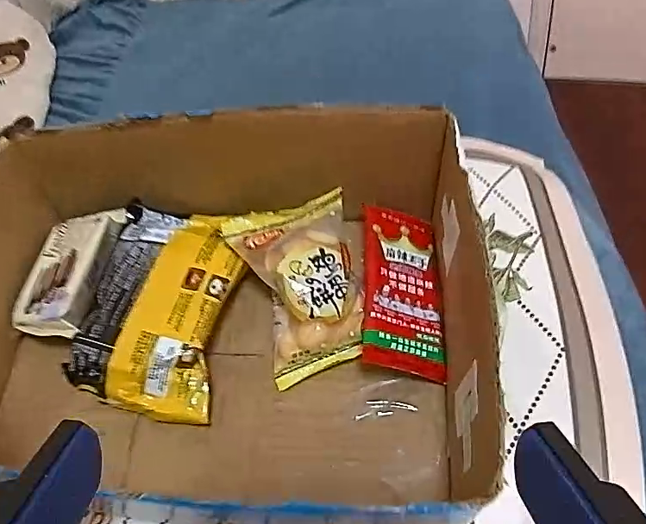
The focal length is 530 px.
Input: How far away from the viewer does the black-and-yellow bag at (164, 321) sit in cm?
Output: 33.6 centimetres
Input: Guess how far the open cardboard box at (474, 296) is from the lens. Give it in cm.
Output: 27.5 centimetres
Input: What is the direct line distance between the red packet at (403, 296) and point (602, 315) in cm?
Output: 14.5 centimetres
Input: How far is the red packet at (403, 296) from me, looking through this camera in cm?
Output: 35.3 centimetres
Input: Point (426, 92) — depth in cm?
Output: 106.0 centimetres
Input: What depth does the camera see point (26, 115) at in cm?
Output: 116.4 centimetres
